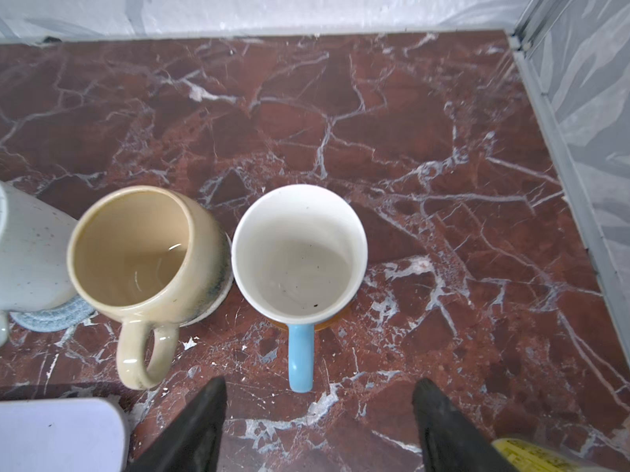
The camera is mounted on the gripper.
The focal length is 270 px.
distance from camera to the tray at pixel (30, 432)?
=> 22.6 cm
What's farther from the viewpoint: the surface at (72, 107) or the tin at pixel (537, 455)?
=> the surface at (72, 107)
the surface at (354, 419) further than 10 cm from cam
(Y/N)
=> Y
